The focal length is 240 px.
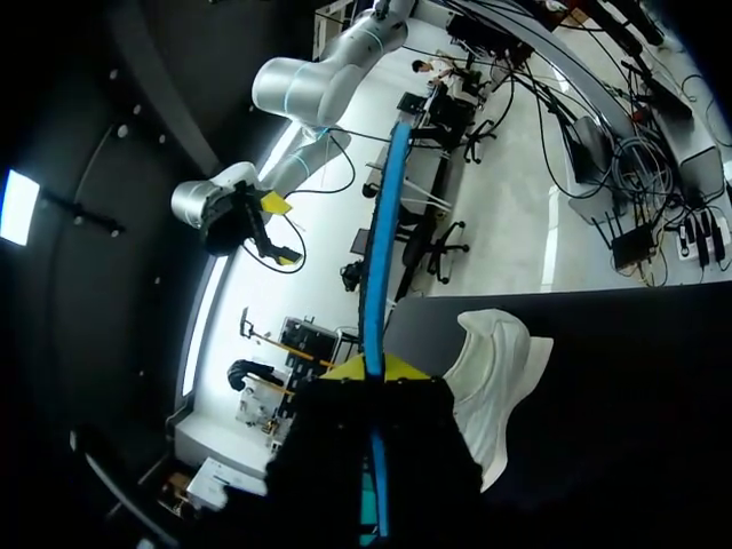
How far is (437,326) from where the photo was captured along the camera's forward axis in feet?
1.838

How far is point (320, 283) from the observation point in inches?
129.63

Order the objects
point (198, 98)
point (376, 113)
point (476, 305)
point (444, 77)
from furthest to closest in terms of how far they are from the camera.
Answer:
point (376, 113), point (444, 77), point (198, 98), point (476, 305)

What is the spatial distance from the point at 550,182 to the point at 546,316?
1492mm

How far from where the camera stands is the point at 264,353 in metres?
3.124

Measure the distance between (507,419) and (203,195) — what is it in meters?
0.609

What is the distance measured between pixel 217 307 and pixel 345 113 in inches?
150.32

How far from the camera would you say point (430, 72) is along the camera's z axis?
282.8 cm

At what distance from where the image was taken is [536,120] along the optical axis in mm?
1460

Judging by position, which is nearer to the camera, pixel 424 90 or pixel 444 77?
pixel 444 77

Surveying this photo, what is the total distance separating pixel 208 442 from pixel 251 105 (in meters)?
5.955

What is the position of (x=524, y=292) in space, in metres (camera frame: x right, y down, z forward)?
(0.900, 0.135, 1.209)

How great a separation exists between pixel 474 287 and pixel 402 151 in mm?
1917

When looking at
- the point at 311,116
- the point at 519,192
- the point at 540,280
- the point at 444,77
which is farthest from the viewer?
the point at 444,77

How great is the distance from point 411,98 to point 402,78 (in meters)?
0.587

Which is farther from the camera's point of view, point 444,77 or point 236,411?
point 236,411

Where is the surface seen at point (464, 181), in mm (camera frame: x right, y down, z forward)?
(1202, -1129, 2786)

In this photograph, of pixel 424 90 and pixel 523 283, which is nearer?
pixel 523 283

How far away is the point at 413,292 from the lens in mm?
3200

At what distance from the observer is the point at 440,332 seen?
532 mm

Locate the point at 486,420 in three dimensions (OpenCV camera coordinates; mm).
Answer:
(124, 163, 200)

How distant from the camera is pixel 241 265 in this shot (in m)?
3.227

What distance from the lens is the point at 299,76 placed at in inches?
11.87
